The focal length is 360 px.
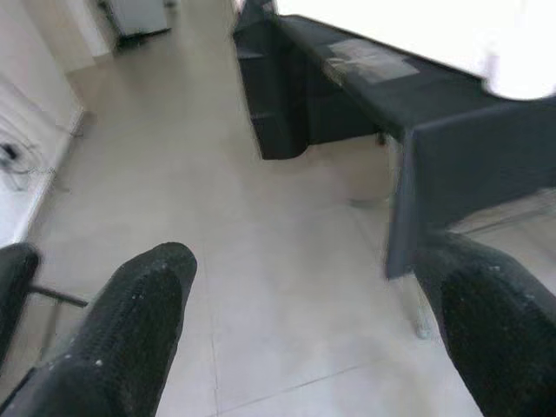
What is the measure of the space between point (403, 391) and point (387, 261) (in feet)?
1.89

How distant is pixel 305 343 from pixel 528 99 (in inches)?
30.66

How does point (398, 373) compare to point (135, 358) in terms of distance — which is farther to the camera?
point (398, 373)

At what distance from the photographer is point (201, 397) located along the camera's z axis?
35.27 inches

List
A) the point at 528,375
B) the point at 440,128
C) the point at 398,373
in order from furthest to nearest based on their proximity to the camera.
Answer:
the point at 398,373 → the point at 440,128 → the point at 528,375

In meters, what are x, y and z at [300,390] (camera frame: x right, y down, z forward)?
(0.032, 0.430, 0.848)

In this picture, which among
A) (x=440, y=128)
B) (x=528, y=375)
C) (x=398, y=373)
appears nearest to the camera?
(x=528, y=375)

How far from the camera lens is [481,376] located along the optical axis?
2.88 inches

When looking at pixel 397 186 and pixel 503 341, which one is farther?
pixel 397 186

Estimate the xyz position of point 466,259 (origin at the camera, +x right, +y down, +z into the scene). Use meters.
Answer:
(0.039, 0.011, 0.079)

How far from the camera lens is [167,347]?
7.5 cm

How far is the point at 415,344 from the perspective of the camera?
2.869 ft

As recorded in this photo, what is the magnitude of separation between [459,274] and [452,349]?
19 mm

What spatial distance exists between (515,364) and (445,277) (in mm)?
23

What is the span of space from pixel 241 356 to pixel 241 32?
870mm

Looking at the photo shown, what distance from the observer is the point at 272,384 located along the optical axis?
2.870 ft

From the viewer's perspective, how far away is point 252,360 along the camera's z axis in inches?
36.94

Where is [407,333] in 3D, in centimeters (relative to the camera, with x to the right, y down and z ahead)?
(30.1, 31.1, 89.9)

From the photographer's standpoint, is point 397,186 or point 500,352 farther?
point 397,186

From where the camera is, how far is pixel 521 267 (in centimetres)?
7.5

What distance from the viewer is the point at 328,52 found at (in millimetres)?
505

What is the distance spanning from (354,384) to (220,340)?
38.2 cm

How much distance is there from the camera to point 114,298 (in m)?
0.07
